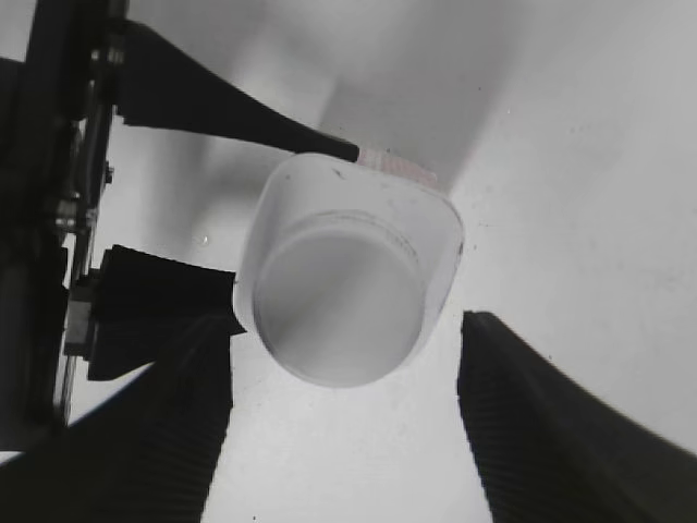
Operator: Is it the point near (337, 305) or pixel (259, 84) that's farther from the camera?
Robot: Pixel (259, 84)
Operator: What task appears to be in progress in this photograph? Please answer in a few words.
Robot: Grasping a small white object
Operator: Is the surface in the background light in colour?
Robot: Yes, the background surface is light in colour.
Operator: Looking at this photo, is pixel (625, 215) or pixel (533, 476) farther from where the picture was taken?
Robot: Pixel (625, 215)
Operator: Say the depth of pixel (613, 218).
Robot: Approximately 9.1 inches
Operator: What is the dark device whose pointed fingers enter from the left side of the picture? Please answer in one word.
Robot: Gripper
